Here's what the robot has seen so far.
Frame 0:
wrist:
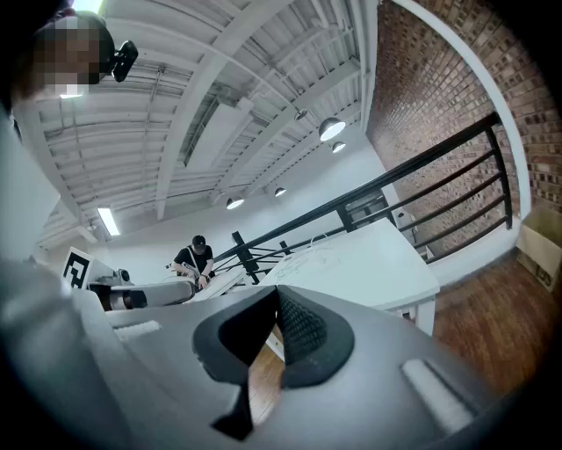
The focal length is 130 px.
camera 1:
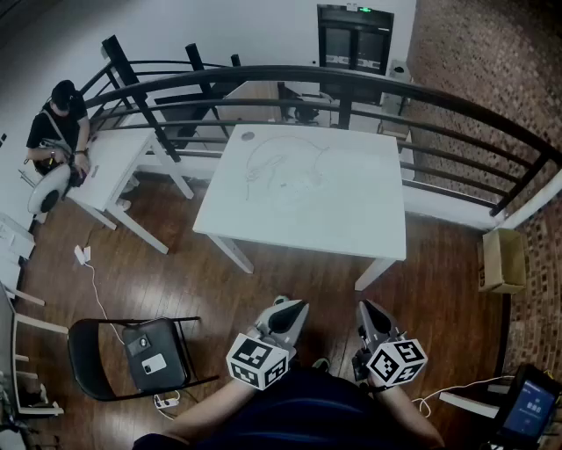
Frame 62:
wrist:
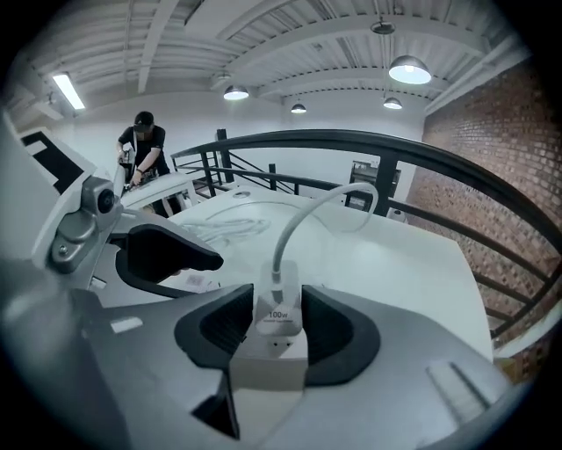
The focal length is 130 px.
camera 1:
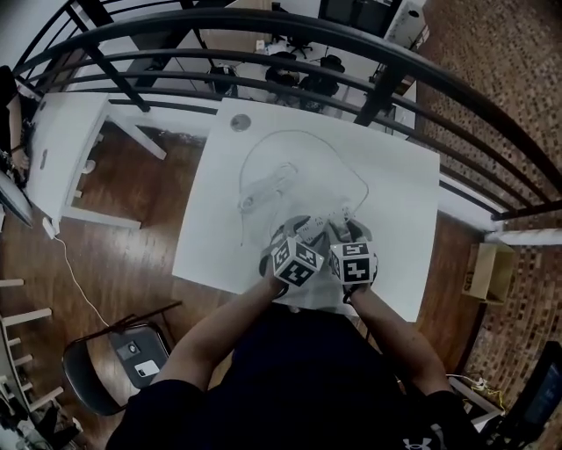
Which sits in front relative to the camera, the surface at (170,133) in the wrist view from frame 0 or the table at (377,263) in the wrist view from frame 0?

The table at (377,263) in the wrist view from frame 0

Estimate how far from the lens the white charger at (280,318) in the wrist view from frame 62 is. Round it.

Roughly 0.1 meters

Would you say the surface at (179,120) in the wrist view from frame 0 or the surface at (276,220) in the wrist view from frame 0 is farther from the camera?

The surface at (276,220) in the wrist view from frame 0

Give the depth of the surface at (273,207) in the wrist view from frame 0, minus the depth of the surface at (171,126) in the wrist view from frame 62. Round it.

3.8 meters

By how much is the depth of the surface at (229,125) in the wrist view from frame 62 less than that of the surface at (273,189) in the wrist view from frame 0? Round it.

2.7 meters

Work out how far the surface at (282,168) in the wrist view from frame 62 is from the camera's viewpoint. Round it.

Roughly 5.1 meters

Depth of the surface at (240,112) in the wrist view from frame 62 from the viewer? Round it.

Roughly 3.3 meters

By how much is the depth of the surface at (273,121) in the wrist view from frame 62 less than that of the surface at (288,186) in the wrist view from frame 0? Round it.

1.6 meters

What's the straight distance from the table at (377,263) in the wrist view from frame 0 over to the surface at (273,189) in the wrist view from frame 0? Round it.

Roughly 5.8 meters

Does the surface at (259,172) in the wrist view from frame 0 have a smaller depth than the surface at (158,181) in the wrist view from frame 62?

No

